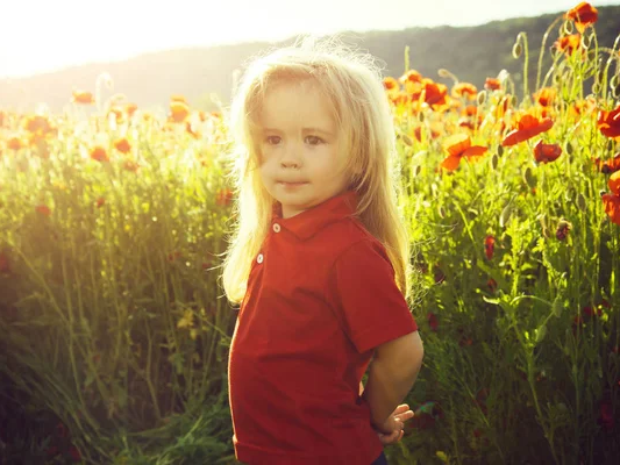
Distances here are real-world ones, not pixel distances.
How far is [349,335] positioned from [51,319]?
174 centimetres

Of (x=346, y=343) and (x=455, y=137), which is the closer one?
(x=346, y=343)

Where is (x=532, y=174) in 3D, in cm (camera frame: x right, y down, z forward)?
(66, -17, 202)

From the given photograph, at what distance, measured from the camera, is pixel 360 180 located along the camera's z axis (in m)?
1.45

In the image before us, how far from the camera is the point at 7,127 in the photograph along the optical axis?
129 inches

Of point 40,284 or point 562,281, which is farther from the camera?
point 40,284

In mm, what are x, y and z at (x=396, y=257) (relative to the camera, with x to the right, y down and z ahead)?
(186, 54, 1463)

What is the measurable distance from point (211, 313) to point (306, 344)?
1.53 meters

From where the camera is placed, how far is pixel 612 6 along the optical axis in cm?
1450

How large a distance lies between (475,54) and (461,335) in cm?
1582

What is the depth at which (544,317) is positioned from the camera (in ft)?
5.71

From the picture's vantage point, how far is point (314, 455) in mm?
1293

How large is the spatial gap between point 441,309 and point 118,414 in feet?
4.62

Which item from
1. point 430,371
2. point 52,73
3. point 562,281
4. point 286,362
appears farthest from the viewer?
point 52,73

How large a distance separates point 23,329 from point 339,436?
1943 mm

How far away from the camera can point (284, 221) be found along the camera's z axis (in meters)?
1.38

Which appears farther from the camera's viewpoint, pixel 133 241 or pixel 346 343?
pixel 133 241

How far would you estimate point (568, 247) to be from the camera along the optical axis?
1.99 metres

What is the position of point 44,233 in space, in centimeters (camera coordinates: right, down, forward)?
(-109, 0, 276)

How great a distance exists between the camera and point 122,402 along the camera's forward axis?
261cm

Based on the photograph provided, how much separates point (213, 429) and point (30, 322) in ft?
2.66

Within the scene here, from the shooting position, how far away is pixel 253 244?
1.60 m

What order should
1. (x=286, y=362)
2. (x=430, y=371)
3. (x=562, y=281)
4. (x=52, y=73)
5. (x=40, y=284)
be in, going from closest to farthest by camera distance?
(x=286, y=362)
(x=562, y=281)
(x=430, y=371)
(x=40, y=284)
(x=52, y=73)
